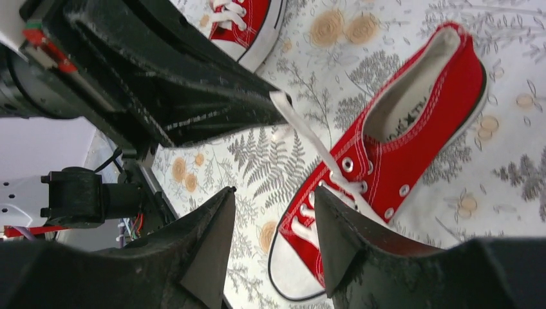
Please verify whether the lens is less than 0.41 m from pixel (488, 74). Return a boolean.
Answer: True
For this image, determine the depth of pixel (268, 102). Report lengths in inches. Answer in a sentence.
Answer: The distance from the camera to pixel (268, 102) is 6.6 in.
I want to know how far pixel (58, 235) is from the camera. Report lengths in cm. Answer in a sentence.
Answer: The camera is separated from pixel (58, 235) by 55.6 cm.
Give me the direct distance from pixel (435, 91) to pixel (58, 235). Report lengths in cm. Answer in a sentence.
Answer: Pixel (435, 91) and pixel (58, 235) sit about 69.0 cm from each other.
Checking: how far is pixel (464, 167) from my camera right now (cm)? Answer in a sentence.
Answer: From the lens, pixel (464, 167) is about 20.8 cm away.
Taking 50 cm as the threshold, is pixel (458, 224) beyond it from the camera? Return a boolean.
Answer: False
